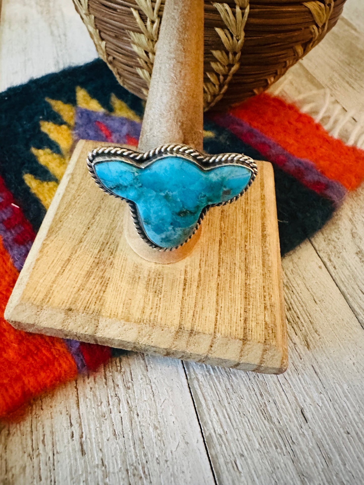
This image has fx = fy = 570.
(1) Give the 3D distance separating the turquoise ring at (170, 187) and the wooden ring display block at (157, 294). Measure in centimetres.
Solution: Roughly 3.5 cm
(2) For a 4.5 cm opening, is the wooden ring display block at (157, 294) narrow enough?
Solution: No
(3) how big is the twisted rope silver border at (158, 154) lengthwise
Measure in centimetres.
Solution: Roughly 4.5 cm
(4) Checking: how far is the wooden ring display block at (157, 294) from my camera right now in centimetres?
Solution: Roughly 17.3 cm
